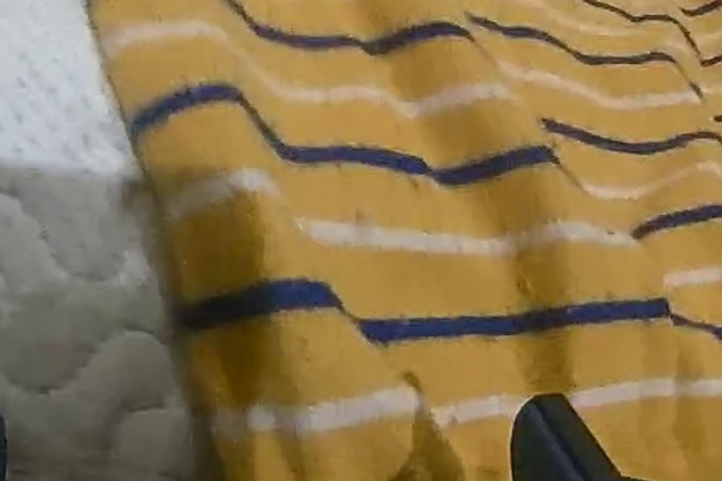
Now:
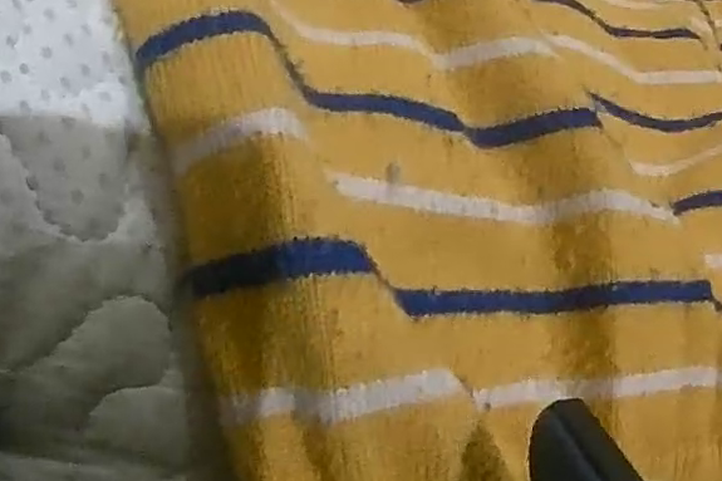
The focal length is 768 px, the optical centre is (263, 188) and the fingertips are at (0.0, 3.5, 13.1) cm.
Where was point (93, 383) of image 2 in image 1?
[107, 407]
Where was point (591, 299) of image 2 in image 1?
[549, 320]
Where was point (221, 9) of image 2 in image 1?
[201, 82]
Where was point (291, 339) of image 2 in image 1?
[268, 366]
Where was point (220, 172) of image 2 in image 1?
[204, 225]
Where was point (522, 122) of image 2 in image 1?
[485, 162]
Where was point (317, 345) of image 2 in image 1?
[290, 371]
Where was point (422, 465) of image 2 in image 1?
[387, 472]
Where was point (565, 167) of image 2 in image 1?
[524, 202]
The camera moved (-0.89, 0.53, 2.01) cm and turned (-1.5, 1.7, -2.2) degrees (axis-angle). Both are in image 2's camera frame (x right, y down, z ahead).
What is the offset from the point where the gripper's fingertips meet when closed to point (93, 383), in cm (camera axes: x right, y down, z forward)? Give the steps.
Same point in image 1: (107, 407)
Lens distortion: too large to triangulate
Estimated depth ≈ 11.4 cm
Right of the camera = (x − centre x) × depth / focal length = (93 − 263) × 11.4 / 768 = -2.5 cm
Down from the camera = (y − centre y) × depth / focal length = (383 − 188) × 11.4 / 768 = 2.9 cm
Offset = (right, down, depth) − fingertips = (-2.5, 2.9, 11.4) − (0.0, 3.5, 13.1) = (-2.5, -0.6, -1.7) cm
Would closing now pinch that exact spot? maybe
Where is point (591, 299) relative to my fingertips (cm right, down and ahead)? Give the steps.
Same point in image 1: (549, 320)
Lens distortion: too large to triangulate
Estimated depth ≈ 15.4 cm
Right of the camera ≈ 7.1 cm
Down from the camera ≈ 2.4 cm
Offset = (right, down, depth) − fingertips = (7.1, 2.4, 15.4) − (0.0, 3.5, 13.1) = (7.1, -1.1, 2.3) cm
Would closing now pinch that exact spot? no
